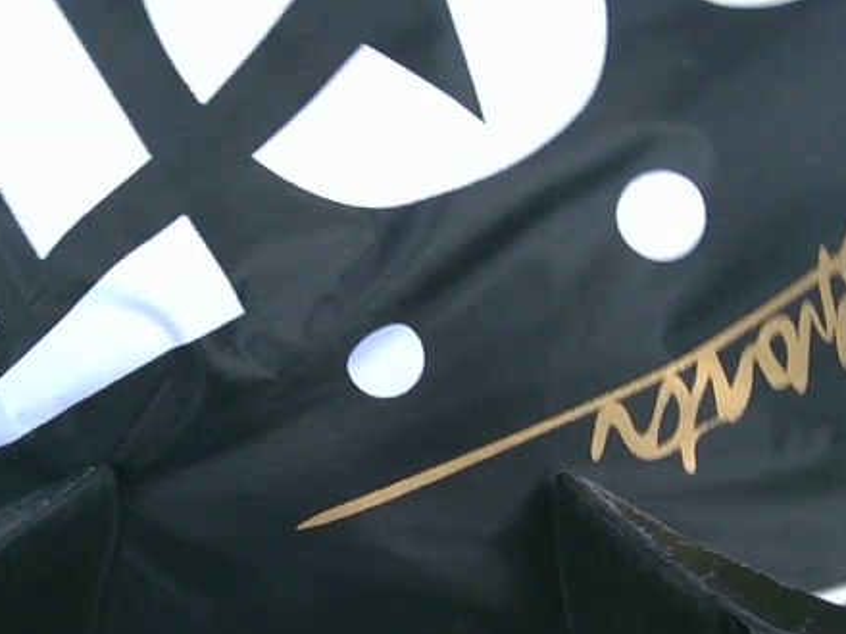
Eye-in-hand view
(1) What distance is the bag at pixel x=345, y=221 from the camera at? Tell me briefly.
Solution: Maybe 14.9cm.
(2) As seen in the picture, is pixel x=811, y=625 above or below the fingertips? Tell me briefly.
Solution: In the picture, pixel x=811, y=625 is below the fingertips.
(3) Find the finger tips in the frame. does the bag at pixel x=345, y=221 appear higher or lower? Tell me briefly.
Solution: In the frame, the bag at pixel x=345, y=221 appears higher than the finger tips.
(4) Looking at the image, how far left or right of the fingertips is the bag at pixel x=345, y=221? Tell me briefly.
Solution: Looks like 0.3cm to the right.
